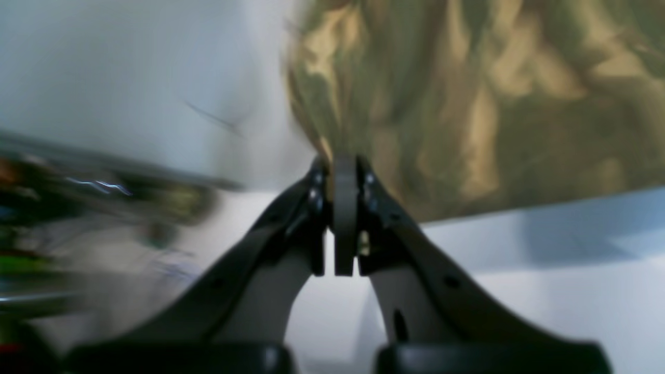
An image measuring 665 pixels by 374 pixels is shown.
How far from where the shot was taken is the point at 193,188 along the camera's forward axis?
403 millimetres

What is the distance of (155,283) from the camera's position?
1.454 ft

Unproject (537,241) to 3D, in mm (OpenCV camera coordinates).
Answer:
(172, 44, 242)

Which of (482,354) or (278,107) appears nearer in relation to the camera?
(482,354)

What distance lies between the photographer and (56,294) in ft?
1.558

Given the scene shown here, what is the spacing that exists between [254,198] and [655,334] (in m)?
0.401

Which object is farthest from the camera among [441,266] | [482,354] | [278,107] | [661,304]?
[278,107]

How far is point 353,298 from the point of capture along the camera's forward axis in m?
0.302

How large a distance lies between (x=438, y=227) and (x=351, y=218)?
19.9cm

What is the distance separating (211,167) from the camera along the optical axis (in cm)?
35.6

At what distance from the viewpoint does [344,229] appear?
96 millimetres

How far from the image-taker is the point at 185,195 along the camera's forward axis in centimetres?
39.7

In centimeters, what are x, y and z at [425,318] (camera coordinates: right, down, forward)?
(1.9, 2.8, 6.2)

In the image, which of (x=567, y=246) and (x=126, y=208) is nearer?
(x=567, y=246)

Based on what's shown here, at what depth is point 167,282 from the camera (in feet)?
1.417

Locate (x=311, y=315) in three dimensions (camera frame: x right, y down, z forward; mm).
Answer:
(-30, 141, 318)

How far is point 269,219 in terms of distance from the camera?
8.6cm

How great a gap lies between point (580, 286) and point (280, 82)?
39.6 cm

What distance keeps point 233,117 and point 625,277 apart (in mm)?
443

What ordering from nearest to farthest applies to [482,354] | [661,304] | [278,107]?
[482,354]
[661,304]
[278,107]

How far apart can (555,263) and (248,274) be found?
0.877ft

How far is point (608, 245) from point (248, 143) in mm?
403
